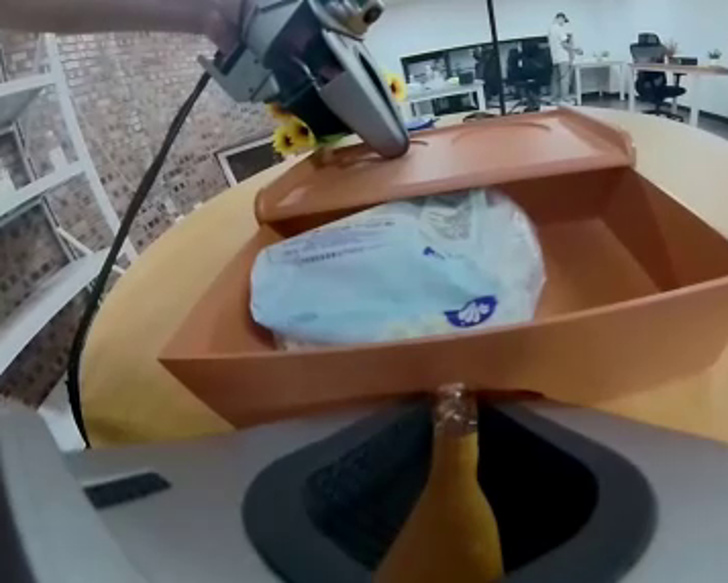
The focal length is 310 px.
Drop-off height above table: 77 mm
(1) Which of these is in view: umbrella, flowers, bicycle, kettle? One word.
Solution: Flowers
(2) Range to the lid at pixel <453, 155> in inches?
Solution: 7.4
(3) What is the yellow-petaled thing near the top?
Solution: Yellow flowers
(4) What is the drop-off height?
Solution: 77 mm
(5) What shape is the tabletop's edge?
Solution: The tabletop has a curved, rounded edge.
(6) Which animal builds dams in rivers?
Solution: The beaver
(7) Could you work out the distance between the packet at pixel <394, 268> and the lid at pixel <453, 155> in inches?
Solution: 4.3
